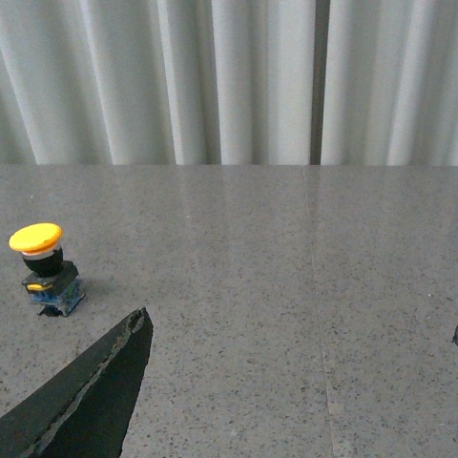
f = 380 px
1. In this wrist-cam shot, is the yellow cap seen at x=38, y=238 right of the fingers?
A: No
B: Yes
A: No
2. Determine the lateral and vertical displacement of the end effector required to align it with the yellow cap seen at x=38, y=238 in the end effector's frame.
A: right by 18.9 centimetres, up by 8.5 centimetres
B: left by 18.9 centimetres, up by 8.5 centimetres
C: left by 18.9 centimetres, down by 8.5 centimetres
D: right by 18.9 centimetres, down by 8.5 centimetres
C: left by 18.9 centimetres, down by 8.5 centimetres
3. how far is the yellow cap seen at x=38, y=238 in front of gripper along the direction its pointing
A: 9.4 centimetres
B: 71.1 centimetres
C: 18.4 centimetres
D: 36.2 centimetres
C: 18.4 centimetres
